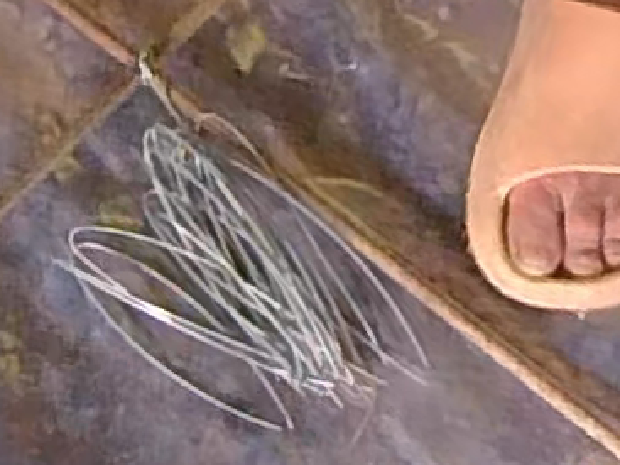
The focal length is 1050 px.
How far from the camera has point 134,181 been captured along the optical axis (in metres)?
0.59

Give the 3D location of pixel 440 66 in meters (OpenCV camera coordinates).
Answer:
(0.074, -0.095, 0.620)

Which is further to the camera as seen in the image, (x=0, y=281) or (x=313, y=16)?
(x=313, y=16)

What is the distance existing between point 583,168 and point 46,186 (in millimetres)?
286

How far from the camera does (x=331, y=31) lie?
24.91 inches

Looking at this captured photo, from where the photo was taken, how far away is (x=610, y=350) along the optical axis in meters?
0.56

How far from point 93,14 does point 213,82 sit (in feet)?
0.29

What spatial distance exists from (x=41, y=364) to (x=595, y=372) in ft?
0.95

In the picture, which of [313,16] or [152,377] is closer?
[152,377]

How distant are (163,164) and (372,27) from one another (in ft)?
0.51

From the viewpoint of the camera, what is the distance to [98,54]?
0.62 m

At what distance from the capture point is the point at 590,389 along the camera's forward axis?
21.74 inches

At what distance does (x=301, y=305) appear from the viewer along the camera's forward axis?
0.55 metres

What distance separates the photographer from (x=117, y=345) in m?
0.55

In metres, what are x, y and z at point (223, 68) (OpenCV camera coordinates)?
(-0.051, -0.094, 0.612)

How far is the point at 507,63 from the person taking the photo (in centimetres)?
62.0

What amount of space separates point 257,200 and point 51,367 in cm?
14.2

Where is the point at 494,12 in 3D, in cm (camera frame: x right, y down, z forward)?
(10.7, -12.9, 63.7)

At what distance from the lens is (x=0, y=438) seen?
0.53 meters

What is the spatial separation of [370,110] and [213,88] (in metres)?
0.09
